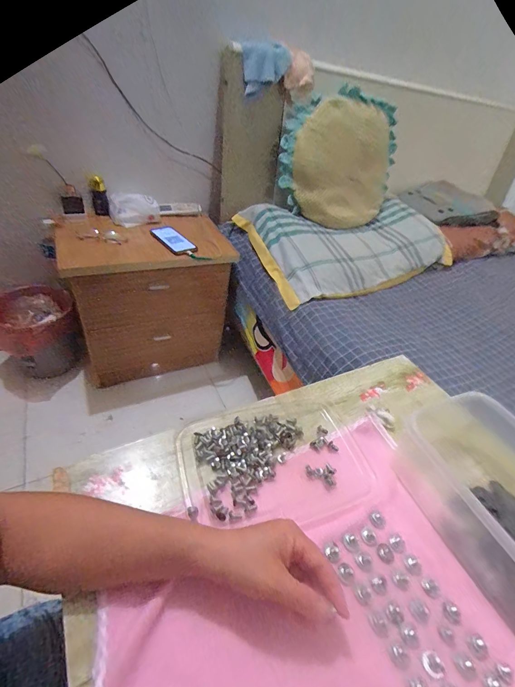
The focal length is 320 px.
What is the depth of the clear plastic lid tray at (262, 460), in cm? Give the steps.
Edges: (179, 473), (368, 463)
Physical size ≈ 24.0 cm
Apparent size = √((368 − 179)² + (473 − 463)²) = 189 px
Depth = focal length × physical size ÷ apparent size = 320 × 24.0 ÷ 189 = 40.6 cm
